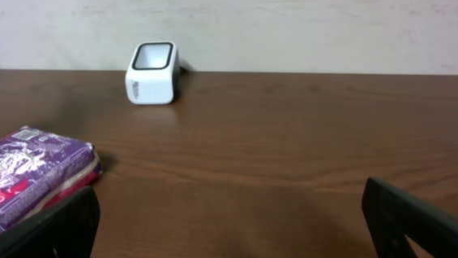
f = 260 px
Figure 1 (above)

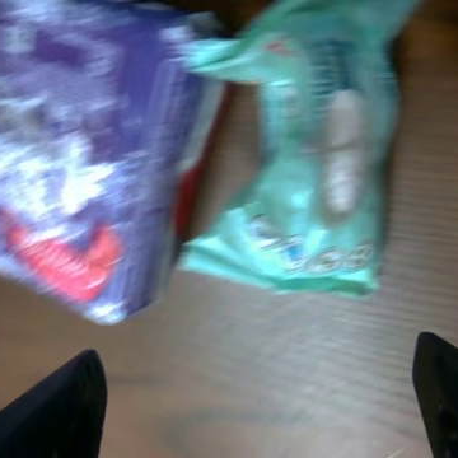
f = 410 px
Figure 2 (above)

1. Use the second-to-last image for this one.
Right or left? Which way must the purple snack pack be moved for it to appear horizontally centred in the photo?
Right
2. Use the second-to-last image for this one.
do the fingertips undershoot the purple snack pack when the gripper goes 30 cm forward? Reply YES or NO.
NO
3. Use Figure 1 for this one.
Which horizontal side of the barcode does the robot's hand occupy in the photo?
Right
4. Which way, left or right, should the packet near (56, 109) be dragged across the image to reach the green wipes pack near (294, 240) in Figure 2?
Right
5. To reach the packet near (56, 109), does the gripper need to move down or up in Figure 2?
Up
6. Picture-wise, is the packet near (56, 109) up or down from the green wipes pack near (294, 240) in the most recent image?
Up
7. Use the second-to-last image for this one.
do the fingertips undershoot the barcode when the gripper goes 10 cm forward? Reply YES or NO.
YES
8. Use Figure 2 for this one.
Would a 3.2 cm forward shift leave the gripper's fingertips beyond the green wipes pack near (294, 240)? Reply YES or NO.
NO
